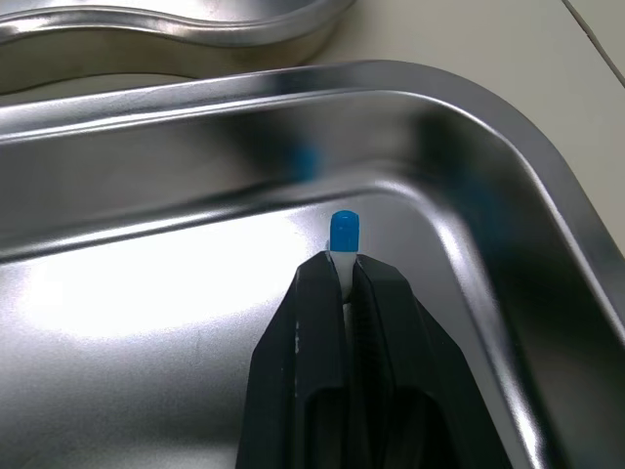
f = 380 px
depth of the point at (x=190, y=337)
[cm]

~9.6 centimetres

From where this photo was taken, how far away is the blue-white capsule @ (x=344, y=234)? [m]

~0.100 metres

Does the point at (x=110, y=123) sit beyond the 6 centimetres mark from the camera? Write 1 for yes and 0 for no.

1

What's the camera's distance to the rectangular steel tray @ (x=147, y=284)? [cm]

~10.0 centimetres

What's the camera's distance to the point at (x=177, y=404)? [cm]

~8.9 centimetres

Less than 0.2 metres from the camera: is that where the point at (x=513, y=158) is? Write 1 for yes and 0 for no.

1

